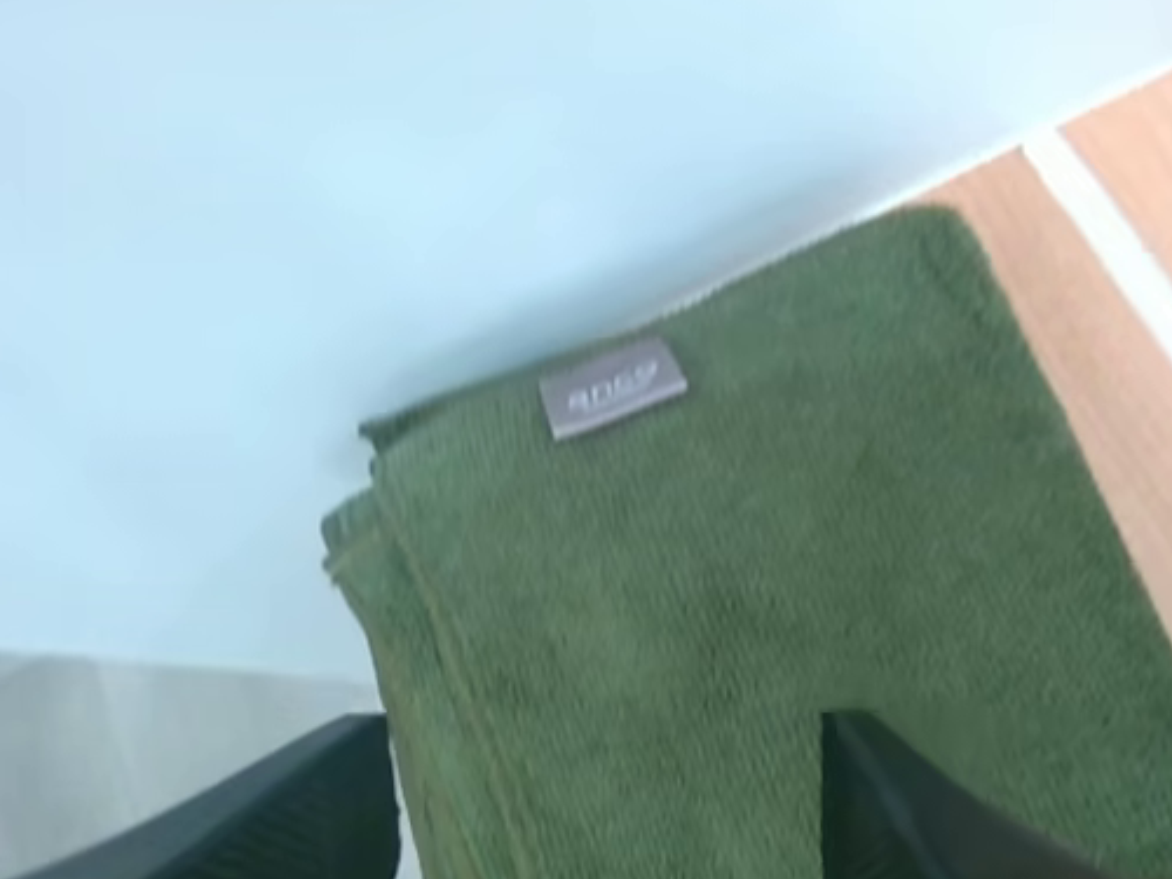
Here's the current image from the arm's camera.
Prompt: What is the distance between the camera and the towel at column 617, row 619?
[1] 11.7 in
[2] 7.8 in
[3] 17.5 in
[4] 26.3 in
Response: [2]

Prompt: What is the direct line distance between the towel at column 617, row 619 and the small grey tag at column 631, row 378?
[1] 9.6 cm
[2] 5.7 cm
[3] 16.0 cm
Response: [2]

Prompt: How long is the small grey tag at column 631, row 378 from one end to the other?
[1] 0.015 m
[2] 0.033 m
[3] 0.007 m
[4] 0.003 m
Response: [2]

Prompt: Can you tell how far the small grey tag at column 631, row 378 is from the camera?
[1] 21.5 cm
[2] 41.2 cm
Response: [1]

